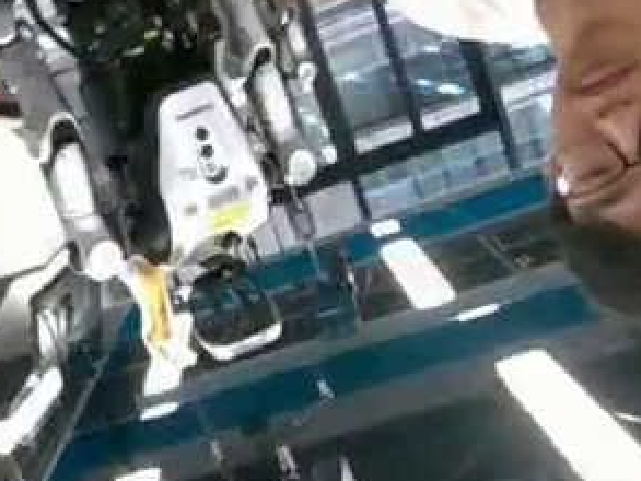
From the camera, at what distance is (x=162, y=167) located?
2094mm

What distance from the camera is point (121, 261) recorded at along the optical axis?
82.99 inches

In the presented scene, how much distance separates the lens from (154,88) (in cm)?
215.8

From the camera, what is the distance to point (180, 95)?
2118 mm

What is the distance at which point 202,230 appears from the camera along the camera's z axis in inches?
84.49

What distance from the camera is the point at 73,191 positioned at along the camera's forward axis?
206.4 cm

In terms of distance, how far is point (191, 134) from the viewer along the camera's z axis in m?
2.13
